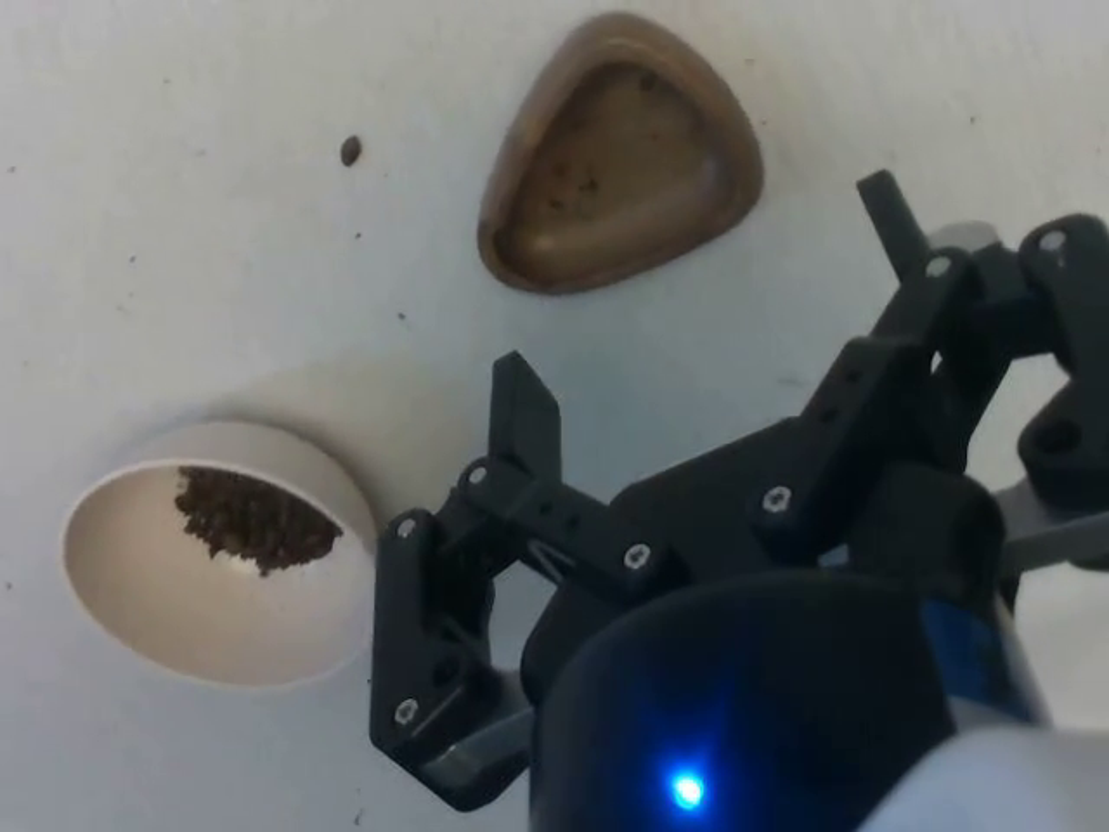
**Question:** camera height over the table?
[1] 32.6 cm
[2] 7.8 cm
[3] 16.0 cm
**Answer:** [1]

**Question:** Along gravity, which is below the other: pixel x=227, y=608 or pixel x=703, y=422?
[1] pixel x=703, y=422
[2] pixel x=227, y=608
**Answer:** [1]

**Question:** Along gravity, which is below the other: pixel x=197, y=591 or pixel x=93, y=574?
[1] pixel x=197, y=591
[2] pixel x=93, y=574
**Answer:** [1]

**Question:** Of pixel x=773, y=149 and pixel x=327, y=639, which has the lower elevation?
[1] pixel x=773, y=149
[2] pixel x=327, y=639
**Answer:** [1]

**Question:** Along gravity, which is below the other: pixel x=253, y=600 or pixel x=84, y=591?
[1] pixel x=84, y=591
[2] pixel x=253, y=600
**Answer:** [2]

